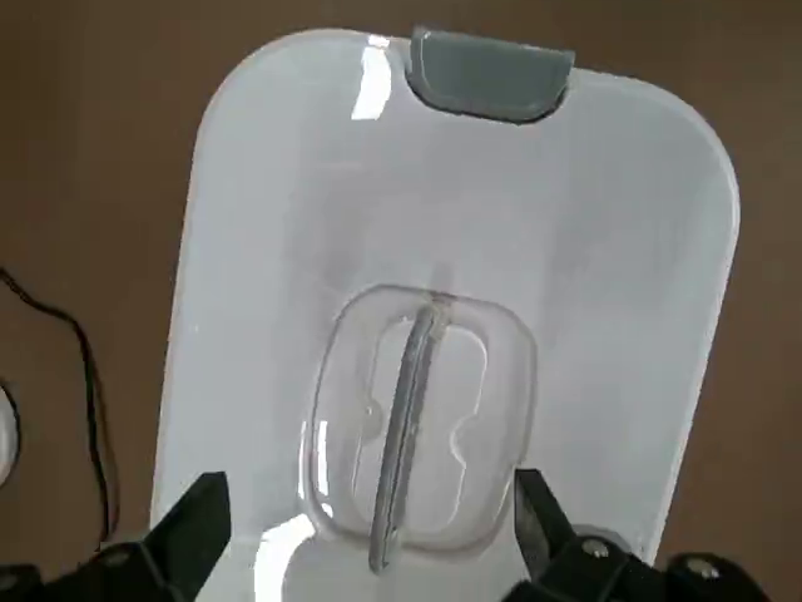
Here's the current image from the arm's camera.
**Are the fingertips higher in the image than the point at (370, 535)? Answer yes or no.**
Yes.

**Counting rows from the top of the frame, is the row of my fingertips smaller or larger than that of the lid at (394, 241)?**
Larger.

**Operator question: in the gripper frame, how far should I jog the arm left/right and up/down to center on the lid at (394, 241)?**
Right 0.005 m; up 0.074 m.

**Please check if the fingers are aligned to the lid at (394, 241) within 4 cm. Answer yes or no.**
No.

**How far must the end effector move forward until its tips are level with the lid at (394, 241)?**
0.062 m.

